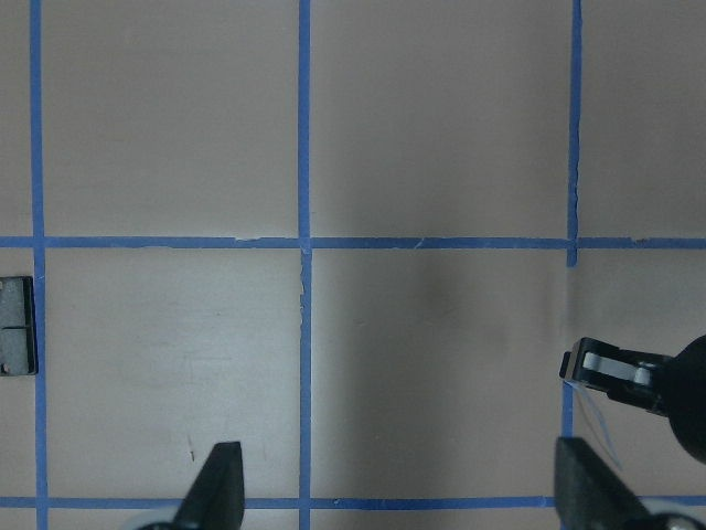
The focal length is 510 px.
What distance is the point at <256, 163> from the camera at?
46.1 centimetres.
What distance is the point at <74, 80> from the camera at?
45.6 centimetres.
What distance is the point at <147, 447> from the camera at?
46.9 centimetres.
What distance is the point at <317, 487> from the camera at?
47.2 centimetres.
What distance is the point at <41, 57> from the camera at?
45.5 centimetres.
What distance is the point at <430, 310> from the camera at?
46.7 centimetres.
